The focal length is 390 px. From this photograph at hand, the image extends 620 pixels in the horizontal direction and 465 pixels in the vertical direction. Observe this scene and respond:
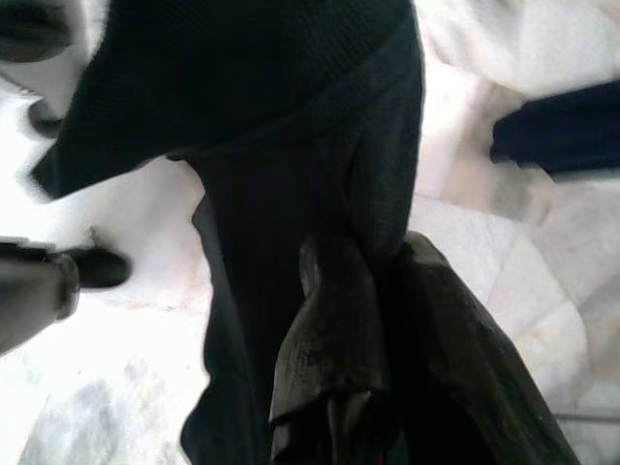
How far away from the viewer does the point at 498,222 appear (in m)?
0.928

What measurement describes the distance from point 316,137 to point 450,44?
0.935m

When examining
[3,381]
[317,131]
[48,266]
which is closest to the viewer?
[317,131]

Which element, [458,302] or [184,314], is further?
[184,314]

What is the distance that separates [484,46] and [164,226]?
81.2cm

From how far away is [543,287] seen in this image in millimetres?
976

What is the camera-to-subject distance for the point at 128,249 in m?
0.647

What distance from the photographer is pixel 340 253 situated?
7.0cm

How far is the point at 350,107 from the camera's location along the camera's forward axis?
0.076 m

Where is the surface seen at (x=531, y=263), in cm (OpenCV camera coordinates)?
(54.8, 8.9, 96.2)

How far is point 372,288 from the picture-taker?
6.7cm

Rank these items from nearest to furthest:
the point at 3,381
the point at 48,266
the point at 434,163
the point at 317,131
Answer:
the point at 317,131
the point at 48,266
the point at 3,381
the point at 434,163

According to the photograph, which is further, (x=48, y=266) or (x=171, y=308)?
(x=171, y=308)

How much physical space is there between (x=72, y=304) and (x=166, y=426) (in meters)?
0.402

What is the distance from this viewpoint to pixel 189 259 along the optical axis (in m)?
0.698

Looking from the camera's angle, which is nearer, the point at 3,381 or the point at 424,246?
the point at 424,246

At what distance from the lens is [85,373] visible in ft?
2.077

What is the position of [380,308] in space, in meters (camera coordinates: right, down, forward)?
(0.013, 0.015, 0.070)

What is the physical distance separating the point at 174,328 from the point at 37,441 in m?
0.257

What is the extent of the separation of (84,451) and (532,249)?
1025 millimetres

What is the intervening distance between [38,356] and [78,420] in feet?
0.414

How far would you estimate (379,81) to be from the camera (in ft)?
0.243

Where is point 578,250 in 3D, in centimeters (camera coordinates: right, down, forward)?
(70.1, 6.0, 101.2)
